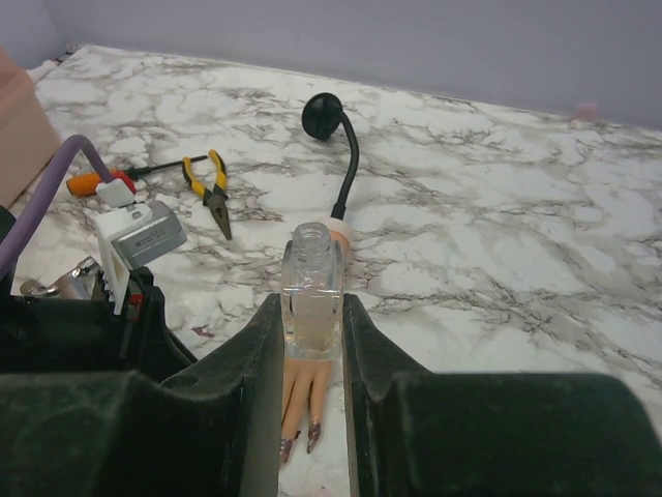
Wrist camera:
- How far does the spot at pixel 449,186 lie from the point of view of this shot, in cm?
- 55.5 cm
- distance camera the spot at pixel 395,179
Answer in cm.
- 56.5 cm
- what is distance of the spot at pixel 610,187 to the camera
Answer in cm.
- 55.1 cm
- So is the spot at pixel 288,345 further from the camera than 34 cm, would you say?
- no
